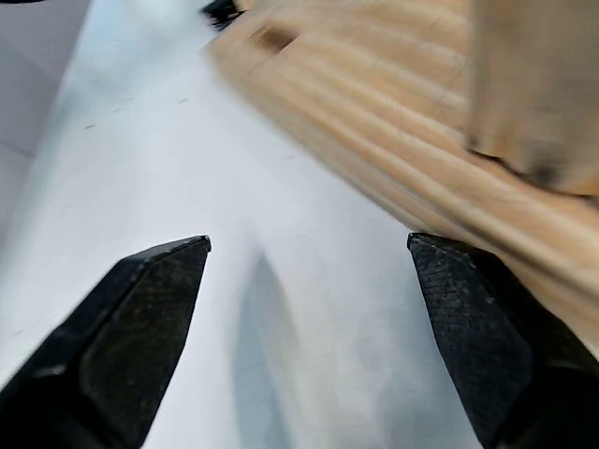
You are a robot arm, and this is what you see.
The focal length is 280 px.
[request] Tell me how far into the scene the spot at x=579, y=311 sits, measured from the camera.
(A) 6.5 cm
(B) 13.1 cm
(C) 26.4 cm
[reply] (A) 6.5 cm
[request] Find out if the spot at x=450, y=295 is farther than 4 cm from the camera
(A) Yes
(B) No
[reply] (A) Yes
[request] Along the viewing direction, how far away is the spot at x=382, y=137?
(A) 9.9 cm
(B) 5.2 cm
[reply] (A) 9.9 cm
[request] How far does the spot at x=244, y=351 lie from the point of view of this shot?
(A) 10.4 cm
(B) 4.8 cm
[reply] (A) 10.4 cm
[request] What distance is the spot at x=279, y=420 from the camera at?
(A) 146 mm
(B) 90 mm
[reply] (B) 90 mm
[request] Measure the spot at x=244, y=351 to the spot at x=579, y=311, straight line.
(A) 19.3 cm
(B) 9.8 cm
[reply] (B) 9.8 cm
